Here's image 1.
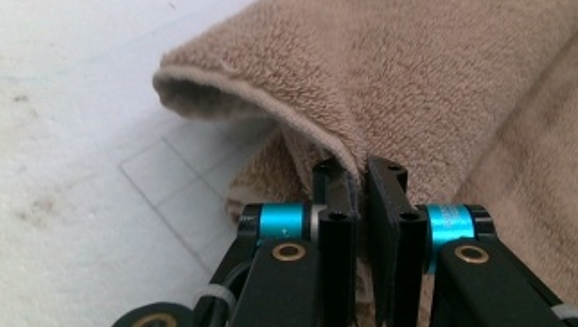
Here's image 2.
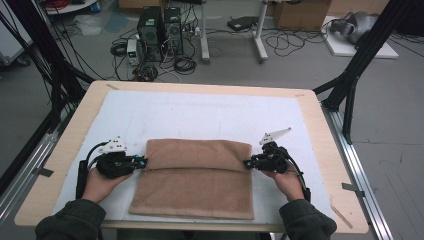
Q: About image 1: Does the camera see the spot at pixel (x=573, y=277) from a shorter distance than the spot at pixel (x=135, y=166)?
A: yes
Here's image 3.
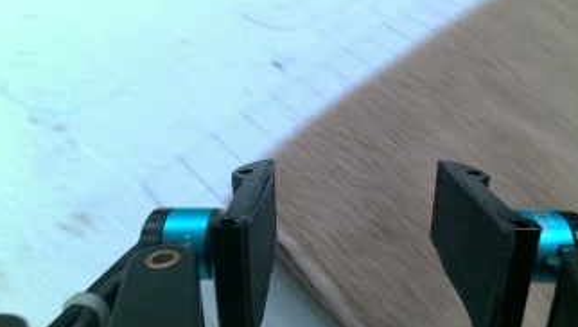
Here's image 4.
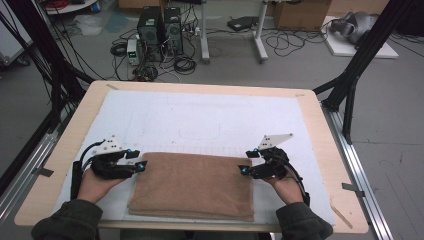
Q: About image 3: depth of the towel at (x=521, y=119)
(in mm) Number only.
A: 198
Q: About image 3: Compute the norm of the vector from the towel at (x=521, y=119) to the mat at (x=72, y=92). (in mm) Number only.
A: 234
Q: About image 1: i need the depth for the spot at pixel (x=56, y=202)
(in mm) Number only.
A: 141
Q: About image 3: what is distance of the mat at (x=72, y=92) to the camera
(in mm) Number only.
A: 207
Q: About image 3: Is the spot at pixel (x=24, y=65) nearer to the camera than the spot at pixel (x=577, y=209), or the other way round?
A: spot at pixel (x=577, y=209)
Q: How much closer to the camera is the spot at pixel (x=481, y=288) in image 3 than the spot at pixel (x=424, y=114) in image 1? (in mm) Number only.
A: 41
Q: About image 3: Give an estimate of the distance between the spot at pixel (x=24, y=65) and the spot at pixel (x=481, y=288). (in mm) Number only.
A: 242
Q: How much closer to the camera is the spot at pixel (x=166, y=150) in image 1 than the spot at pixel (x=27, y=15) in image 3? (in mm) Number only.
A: 90
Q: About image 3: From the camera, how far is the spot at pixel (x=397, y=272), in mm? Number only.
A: 143
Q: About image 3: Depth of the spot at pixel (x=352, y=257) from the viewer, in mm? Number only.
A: 146
